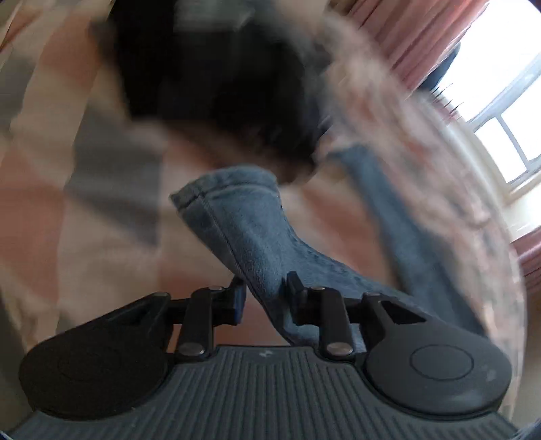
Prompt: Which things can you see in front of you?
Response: I can see blue-grey fabric, a patterned cover beneath it, a black item behind it, and my black gripper fingers.

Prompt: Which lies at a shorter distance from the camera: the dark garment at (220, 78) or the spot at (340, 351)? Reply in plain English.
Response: Looks like the spot at (340, 351).

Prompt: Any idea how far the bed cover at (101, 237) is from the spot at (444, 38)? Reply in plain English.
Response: My estimate is 72.5 in.

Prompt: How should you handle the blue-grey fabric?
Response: Pinch it firmly enough that it doesn't slip, and lift it slowly so it doesn't drag the cover underneath.

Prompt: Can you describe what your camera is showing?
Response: My black gripper is at a raised fold of blue-grey fabric above a blurry patterned cover, with a black item in the background.

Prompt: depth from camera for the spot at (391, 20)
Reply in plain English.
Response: Around 44.7 in.

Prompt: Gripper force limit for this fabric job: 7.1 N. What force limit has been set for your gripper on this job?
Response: My gripper force limit is 7.1 N.

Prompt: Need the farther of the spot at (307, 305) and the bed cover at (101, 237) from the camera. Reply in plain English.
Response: Looks like the bed cover at (101, 237).

